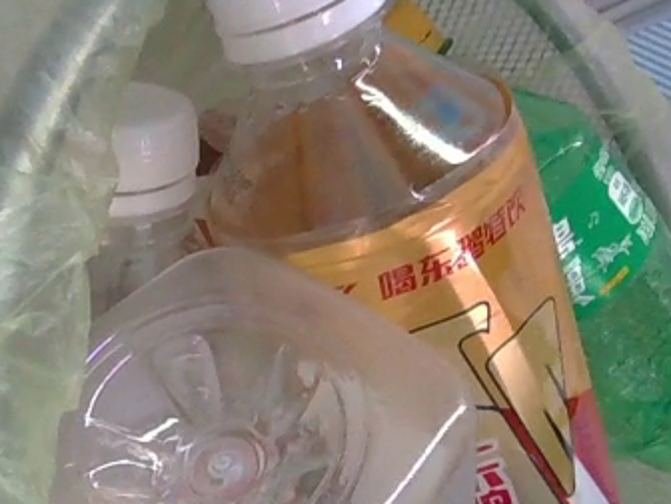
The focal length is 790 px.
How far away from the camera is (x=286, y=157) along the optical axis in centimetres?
13.7

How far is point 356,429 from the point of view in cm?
10.8

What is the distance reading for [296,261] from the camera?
13.4 centimetres

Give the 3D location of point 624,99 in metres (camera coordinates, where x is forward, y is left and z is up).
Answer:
(0.246, -0.089, 0.047)

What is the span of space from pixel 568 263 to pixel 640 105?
0.240 ft

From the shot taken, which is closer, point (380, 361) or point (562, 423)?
point (380, 361)

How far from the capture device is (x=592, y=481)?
17.8 cm

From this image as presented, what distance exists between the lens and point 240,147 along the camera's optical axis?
14.5 cm

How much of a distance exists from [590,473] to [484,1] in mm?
129

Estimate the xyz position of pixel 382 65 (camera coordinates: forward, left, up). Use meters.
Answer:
(0.137, -0.008, 0.032)

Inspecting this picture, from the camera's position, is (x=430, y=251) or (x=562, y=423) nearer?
(x=430, y=251)

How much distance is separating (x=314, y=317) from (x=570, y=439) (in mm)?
78

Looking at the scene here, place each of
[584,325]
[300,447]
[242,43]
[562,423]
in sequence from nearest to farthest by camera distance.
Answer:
[300,447], [242,43], [562,423], [584,325]

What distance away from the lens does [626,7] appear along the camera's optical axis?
0.879m

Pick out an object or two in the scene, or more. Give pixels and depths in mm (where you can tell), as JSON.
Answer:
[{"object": "orange label", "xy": [440, 267], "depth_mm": 136}, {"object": "clear square-based bottle", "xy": [260, 487]}]

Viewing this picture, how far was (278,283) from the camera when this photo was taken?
128 millimetres

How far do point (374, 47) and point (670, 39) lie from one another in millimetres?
842

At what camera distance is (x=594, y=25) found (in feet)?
0.791
